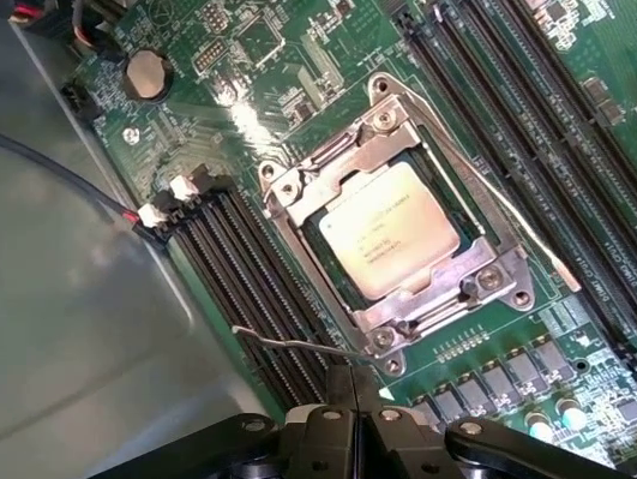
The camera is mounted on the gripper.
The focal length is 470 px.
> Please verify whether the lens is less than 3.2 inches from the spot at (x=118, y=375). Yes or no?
no
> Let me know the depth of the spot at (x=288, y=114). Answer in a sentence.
In camera coordinates, the spot at (x=288, y=114) has a depth of 7.7 inches.
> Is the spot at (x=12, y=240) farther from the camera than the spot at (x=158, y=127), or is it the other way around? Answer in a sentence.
Of the spot at (x=12, y=240) and the spot at (x=158, y=127), the one with the larger depth is the spot at (x=158, y=127).
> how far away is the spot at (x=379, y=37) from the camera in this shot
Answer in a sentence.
The spot at (x=379, y=37) is at a depth of 7.1 inches.
